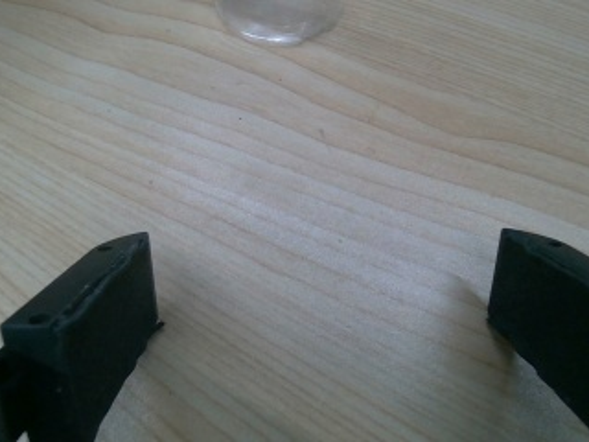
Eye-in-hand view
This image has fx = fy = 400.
Question: What's the length of the vector from the surface at x=321, y=74 to the surface at x=223, y=81, in mm?
Answer: 34mm or so.

Question: Say the depth of the surface at x=0, y=144. Report lengths in mm.
Answer: About 124mm.

Question: Range to the surface at x=223, y=81, in mm?
Answer: Close to 138mm.

Question: Judging by depth only, is the surface at x=115, y=378 nearer to the viewer than the surface at x=444, y=284?
Answer: Yes.

Question: If I drew a straight line from the surface at x=0, y=144 to the surface at x=133, y=205, how long would it be, in mm?
Answer: My estimate is 51mm.

Question: If I'm looking through this camera, how far away is the surface at x=133, y=205, in mm?
Answer: Around 114mm.

Question: How far away does the surface at x=321, y=74 sit from the point where this was shot, in mm?
Answer: Around 140mm.

